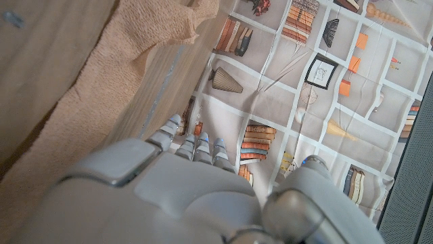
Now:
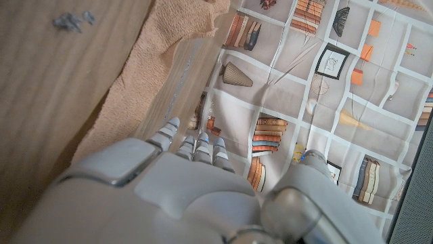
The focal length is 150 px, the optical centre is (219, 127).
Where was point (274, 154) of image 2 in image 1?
[262, 162]
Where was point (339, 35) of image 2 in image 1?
[329, 46]
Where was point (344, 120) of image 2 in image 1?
[332, 130]
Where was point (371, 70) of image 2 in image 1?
[358, 81]
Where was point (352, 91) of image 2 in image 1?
[339, 102]
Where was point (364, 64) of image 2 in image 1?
[351, 76]
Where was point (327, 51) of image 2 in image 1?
[317, 61]
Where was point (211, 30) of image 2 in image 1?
[190, 37]
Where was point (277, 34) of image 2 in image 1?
[268, 42]
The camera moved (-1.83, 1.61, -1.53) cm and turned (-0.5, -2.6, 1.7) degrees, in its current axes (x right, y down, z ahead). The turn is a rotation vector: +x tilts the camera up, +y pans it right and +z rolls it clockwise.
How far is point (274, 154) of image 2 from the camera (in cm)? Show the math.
Match in image 1: (262, 162)
Lens distortion: small
Without the rotation = (262, 162) rotated by (0.5, 2.6, -1.7) degrees = (270, 160)
Parallax in y = 160 - 154 = 6 px, too small to triangulate
Estimated depth ≈ 57.2 cm
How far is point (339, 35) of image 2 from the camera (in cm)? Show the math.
Match in image 1: (329, 46)
Lens distortion: small, but non-square pixels can throw off triangulation
Estimated depth ≈ 57.8 cm
